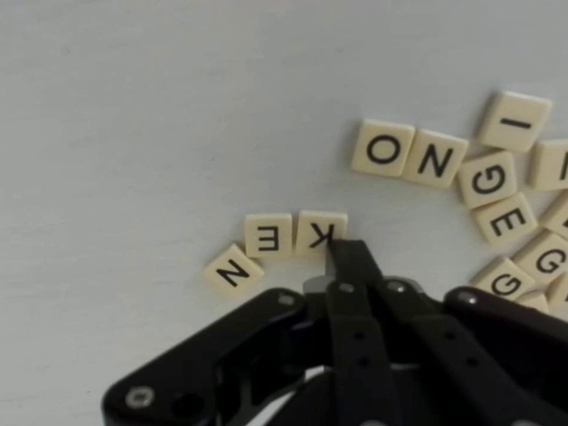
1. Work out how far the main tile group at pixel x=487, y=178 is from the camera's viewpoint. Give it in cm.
Maybe 16 centimeters.
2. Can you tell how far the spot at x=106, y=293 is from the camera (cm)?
Looks like 19 centimeters.
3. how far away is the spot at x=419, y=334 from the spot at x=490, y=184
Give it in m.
It comes to 0.09 meters.
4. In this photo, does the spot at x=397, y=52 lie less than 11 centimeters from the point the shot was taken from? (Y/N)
N
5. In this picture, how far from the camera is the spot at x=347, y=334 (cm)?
Its depth is about 10 centimeters.
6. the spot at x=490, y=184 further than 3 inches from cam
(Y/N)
Y
